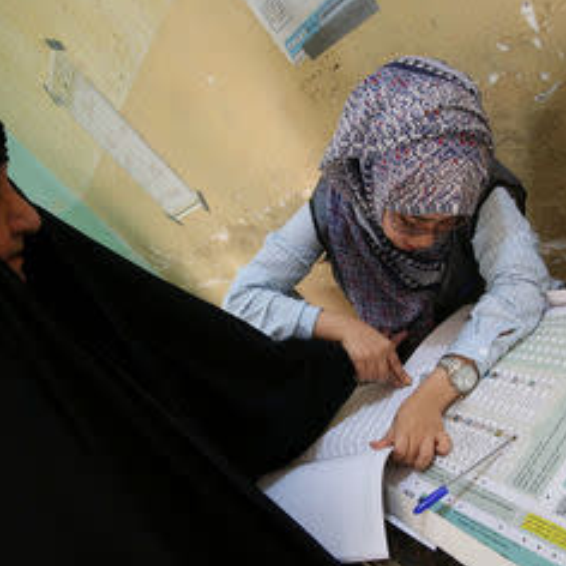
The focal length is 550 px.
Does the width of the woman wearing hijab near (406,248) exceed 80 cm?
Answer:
No
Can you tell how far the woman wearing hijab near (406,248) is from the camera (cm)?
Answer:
88.1 cm
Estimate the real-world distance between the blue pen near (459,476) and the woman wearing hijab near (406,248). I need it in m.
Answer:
0.399 m
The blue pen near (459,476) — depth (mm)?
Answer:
612 mm
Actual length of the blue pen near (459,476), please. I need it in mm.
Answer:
134 mm
